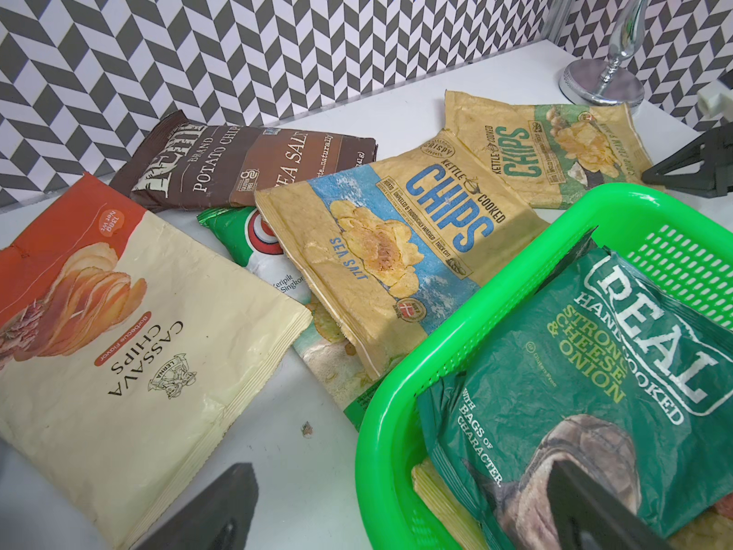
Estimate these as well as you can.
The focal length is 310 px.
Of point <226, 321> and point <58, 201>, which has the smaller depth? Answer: point <226, 321>
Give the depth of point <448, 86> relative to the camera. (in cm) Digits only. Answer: 56.2
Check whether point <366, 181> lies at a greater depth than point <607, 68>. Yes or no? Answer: No
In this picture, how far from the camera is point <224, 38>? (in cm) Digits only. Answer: 39.6
